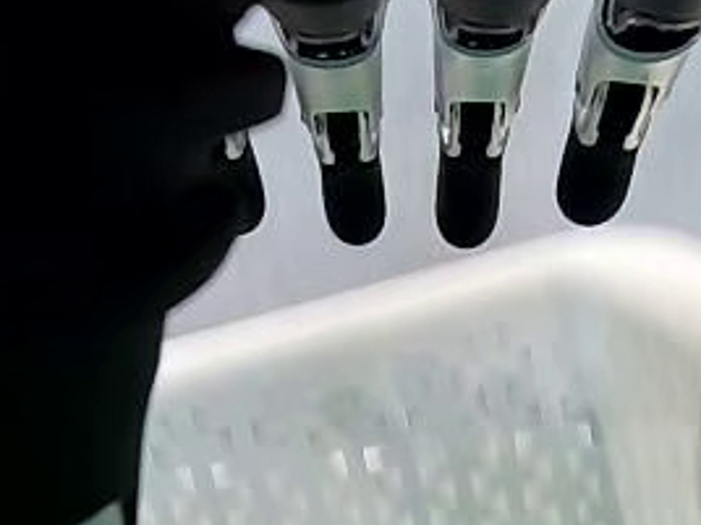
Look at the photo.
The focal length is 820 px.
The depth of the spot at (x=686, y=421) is 0.179 meters.
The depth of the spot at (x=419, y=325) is 0.225 meters.
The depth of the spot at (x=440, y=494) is 0.234 meters.
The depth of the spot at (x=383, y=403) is 0.229 meters.
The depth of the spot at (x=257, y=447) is 0.228 meters.
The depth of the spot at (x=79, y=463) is 0.058 meters.
